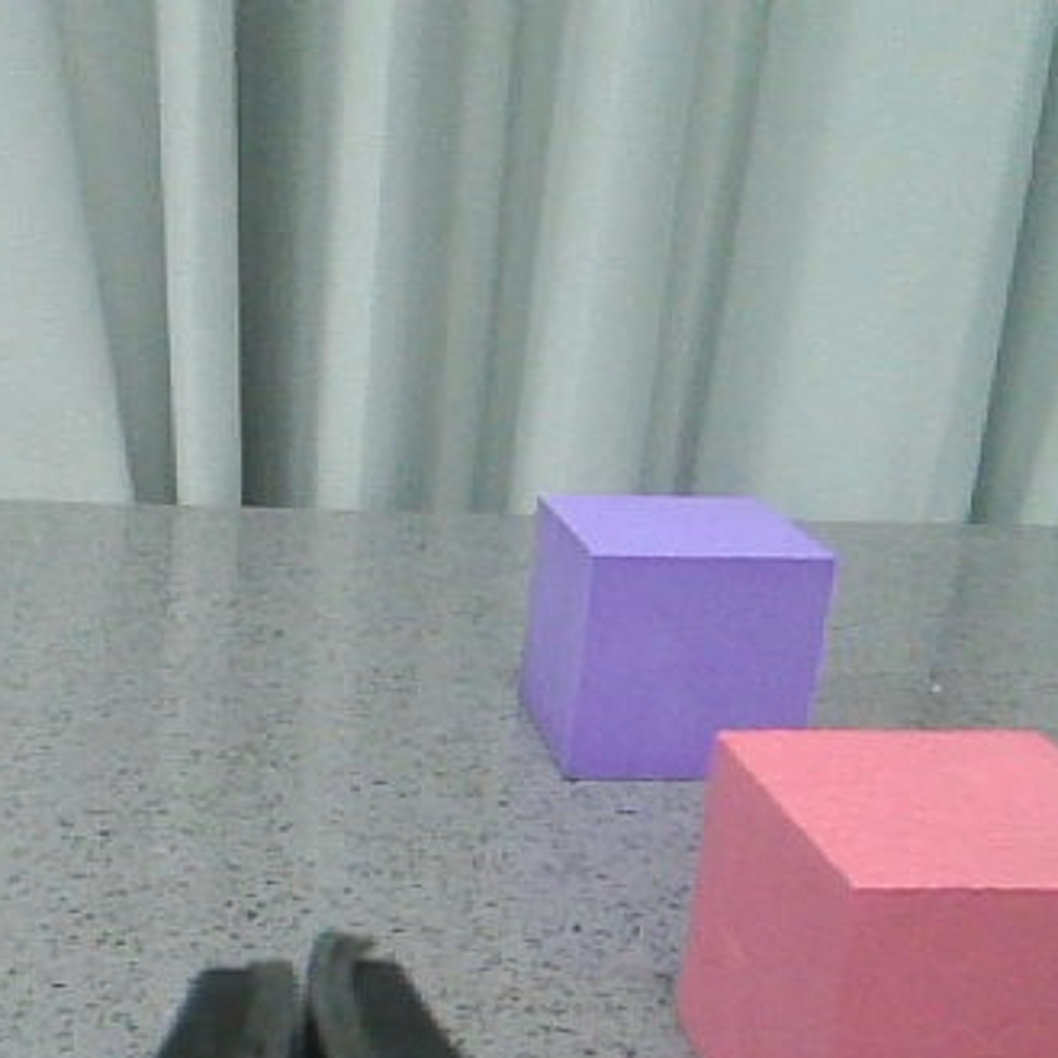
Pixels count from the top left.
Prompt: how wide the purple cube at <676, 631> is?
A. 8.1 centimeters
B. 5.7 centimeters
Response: A. 8.1 centimeters

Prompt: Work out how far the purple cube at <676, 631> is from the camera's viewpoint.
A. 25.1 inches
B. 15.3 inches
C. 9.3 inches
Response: B. 15.3 inches

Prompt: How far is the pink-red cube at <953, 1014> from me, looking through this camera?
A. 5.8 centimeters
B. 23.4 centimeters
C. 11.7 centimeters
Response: B. 23.4 centimeters

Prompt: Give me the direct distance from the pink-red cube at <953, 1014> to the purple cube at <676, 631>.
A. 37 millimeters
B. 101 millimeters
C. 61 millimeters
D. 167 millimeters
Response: D. 167 millimeters

